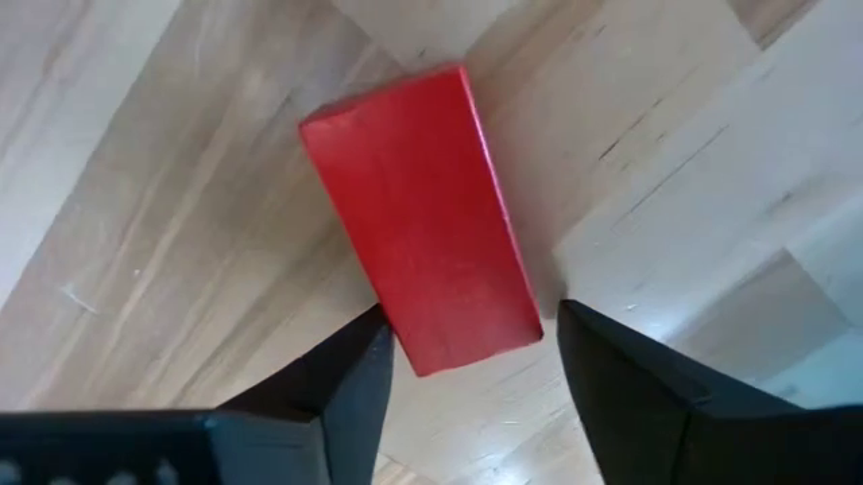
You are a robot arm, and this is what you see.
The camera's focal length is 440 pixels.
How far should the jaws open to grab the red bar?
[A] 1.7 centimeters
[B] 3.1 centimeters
[B]
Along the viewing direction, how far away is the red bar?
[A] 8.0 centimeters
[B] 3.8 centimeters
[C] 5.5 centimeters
[A]
